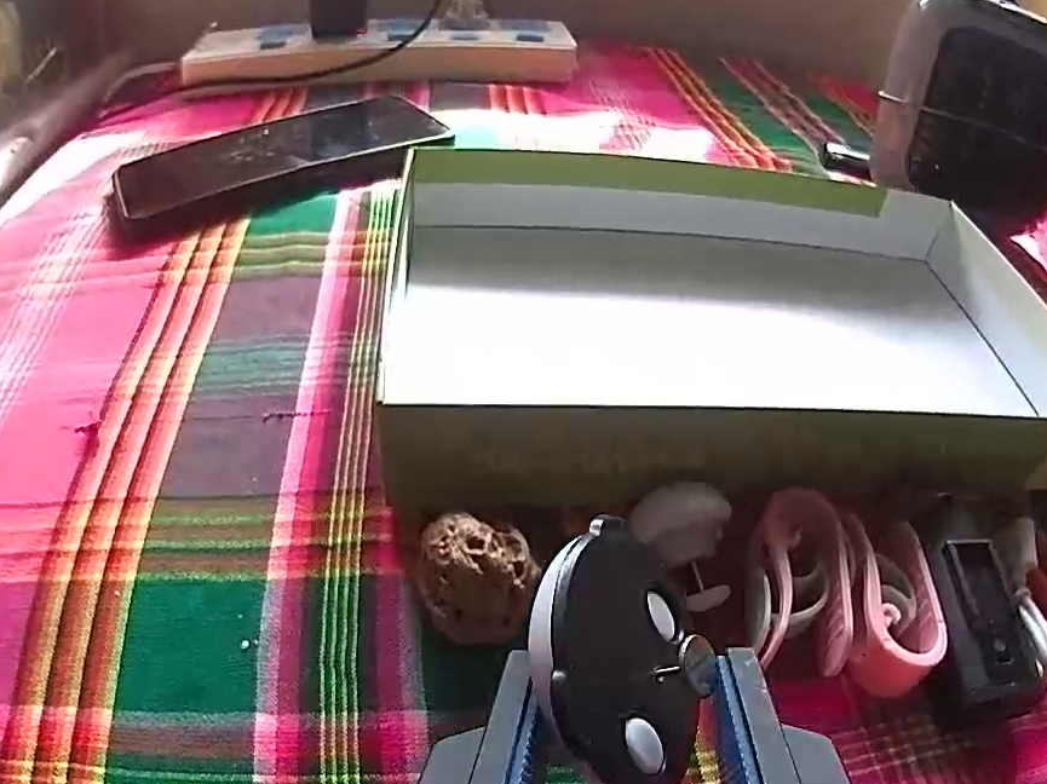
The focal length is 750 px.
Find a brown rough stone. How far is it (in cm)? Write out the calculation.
Pixel: (475, 577)
Edge pixels: (456, 644), (487, 523)
Size in the image = sqrt((487 - 456)^2 + (644 - 523)^2) = 125 px
Actual size ≈ 2.7 cm
Depth = focal length * actual size / size in the image = 750 * 2.7 / 125 = 16.2 cm
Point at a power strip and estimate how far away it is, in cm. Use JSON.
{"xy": [498, 59], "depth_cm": 40.9}
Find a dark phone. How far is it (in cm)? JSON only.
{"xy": [278, 154], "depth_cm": 29.1}
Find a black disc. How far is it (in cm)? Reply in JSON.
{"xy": [617, 672], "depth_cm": 11.0}
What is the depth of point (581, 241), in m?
0.285
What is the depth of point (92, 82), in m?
0.393
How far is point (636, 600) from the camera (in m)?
0.120
